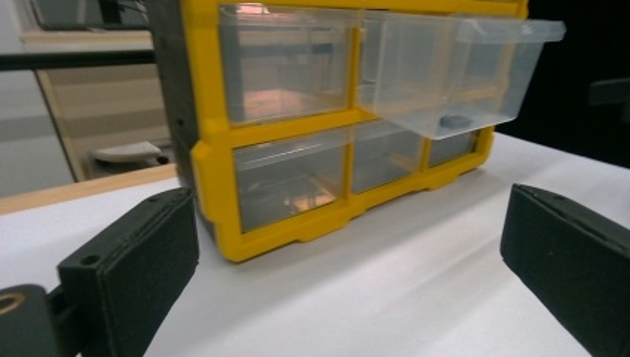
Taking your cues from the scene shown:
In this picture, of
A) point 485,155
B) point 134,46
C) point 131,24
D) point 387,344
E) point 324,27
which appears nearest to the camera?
point 387,344

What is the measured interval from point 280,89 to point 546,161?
45.9cm

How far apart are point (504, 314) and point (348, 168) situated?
0.17m

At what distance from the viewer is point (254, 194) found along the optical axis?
27.6cm

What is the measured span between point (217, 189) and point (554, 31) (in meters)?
0.28

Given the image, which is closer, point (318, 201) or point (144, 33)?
point (318, 201)

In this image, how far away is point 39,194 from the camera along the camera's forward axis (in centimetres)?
42.6

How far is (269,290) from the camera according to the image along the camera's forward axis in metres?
0.26

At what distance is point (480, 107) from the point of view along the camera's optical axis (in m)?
0.25

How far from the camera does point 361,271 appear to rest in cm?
27.8

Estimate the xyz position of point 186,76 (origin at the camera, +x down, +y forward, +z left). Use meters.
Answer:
(-0.073, 0.228, 0.092)

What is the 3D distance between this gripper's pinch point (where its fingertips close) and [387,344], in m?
0.15

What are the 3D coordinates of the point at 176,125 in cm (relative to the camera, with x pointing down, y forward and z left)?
(-4.9, 29.8, 12.9)

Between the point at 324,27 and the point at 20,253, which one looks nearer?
the point at 324,27

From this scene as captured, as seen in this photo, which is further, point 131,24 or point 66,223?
point 131,24

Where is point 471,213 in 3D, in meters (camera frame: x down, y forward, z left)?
(0.039, 0.363, -0.176)

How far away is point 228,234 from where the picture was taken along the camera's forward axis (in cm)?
25.6

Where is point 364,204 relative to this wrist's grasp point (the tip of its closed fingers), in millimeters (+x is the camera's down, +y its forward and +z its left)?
(20, 230, -43)

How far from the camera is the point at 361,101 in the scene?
29.5 centimetres

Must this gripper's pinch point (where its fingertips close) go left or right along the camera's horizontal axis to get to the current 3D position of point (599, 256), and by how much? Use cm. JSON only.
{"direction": "right", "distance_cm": 4.7}

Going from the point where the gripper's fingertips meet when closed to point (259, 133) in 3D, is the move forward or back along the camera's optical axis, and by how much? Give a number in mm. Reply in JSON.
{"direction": "forward", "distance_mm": 131}

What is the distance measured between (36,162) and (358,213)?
1347 mm

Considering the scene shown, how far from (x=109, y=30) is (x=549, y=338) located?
1.64 m

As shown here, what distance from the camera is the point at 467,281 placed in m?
0.27

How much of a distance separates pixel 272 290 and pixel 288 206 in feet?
0.26

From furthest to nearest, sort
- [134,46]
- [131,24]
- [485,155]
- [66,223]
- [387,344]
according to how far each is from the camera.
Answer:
1. [131,24]
2. [134,46]
3. [485,155]
4. [66,223]
5. [387,344]

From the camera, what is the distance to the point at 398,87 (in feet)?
0.83
